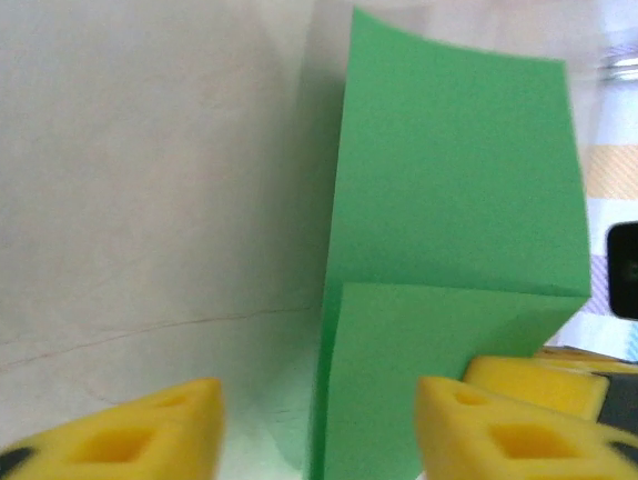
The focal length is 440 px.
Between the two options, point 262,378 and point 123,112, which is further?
point 262,378

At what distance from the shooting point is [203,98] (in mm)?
152

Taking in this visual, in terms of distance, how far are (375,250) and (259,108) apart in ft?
0.238

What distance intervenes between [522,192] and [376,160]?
0.198 ft

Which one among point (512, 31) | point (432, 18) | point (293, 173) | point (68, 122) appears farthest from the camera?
point (512, 31)

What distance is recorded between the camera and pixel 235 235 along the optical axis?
0.559 ft

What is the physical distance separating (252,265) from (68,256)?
0.070 m

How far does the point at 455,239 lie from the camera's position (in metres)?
0.163

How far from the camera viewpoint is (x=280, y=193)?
0.185 metres

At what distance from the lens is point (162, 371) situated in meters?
0.153

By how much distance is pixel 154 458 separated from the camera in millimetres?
61

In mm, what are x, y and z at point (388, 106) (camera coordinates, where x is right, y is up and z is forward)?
(28, 53, 172)

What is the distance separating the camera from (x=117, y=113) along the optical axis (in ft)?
0.429

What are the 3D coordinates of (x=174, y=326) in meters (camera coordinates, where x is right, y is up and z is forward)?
(-0.051, -0.031, 0.155)

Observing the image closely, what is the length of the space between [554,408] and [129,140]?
15.4cm

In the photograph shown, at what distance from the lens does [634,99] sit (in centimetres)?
67.3

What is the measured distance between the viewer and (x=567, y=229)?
6.74 inches

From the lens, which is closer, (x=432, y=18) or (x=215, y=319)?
(x=215, y=319)

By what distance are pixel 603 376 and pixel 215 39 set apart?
0.168m

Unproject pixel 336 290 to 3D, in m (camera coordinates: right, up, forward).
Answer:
(0.006, -0.017, 0.150)

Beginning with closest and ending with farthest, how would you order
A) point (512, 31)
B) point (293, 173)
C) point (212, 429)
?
point (212, 429) → point (293, 173) → point (512, 31)

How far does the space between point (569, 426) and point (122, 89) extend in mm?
140

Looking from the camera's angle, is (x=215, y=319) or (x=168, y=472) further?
(x=215, y=319)
